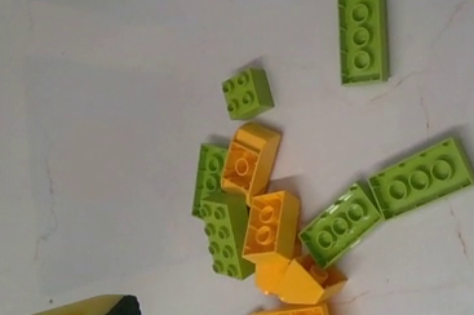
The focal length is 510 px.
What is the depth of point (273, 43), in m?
0.400
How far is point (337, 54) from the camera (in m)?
0.366
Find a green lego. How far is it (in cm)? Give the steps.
Position in the image: (432, 174)
Edges: (412, 156), (431, 200)
Size in pixels = √((431 − 412)² + (200 − 156)²) = 48 px
True size ≈ 3.0 cm
Distance from the camera = focal length × true size ÷ size in pixels = 510 × 3.0 ÷ 48 = 31.9 cm
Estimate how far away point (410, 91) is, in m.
0.334
